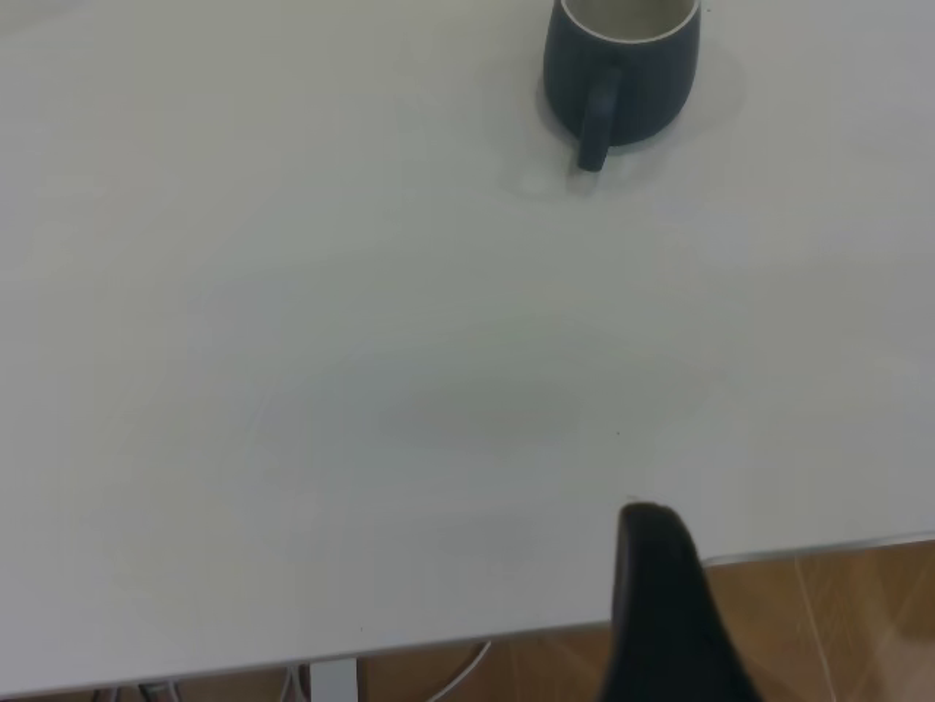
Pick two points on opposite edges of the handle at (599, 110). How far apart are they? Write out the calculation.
True size ≈ 6.0 cm
Edges: (588, 171), (608, 67)
Size in the image = √((608 − 588)² + (171 − 67)²) = 106 px
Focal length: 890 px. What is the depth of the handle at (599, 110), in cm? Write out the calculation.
Distance = focal length × true size / size in the image = 890 × 6.0 / 106 = 50.4 cm
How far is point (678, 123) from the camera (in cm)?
53.9
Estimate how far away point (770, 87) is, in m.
0.548
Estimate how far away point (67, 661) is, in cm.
42.2
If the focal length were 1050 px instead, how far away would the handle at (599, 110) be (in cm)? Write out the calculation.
Distance = focal length × true size / size in the image = 1050 × 6.0 / 106 = 59.4 cm
